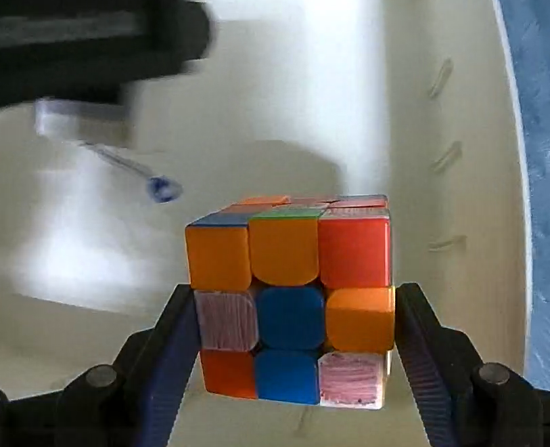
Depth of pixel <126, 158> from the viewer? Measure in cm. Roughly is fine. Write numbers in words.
Twenty-one centimetres.

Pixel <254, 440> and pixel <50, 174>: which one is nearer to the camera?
Pixel <254, 440>.

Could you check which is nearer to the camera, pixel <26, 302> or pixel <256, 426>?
Pixel <256, 426>.

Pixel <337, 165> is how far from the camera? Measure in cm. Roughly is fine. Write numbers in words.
Nineteen centimetres.

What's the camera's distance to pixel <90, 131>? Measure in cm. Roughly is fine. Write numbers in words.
Thirteen centimetres.

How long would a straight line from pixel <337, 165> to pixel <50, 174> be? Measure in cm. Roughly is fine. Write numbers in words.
Sixteen centimetres.

